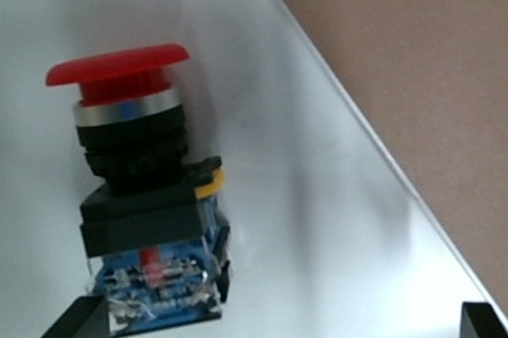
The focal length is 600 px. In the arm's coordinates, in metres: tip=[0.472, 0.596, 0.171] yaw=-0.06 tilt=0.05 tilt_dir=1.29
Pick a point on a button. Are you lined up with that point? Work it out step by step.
Button: at (141, 189)
Spot straight below the gripper: (294, 275)
Error right in the image ≈ -0.041 m
Error up in the image ≈ 0.035 m
Image right, in the arm's axes = (cos(yaw), sin(yaw)) = (cos(-0.06), sin(-0.06)) = (0.998, -0.060)
Image up, in the arm's axes = (-sin(yaw), cos(yaw)) = (0.060, 0.998)
Move = error right × image right + error up × image up = -0.041 × (0.998, -0.060) + 0.035 × (0.060, 0.998) = (-0.039, 0.037) m
Target = tip + move = (0.472, 0.596) + (-0.039, 0.037) = (0.433, 0.633) m
Distance to move = √((-0.039)² + 0.037²) = 0.054 m
Lined up (within 0.02 m)? 0.054 ≥ 0.02, so no
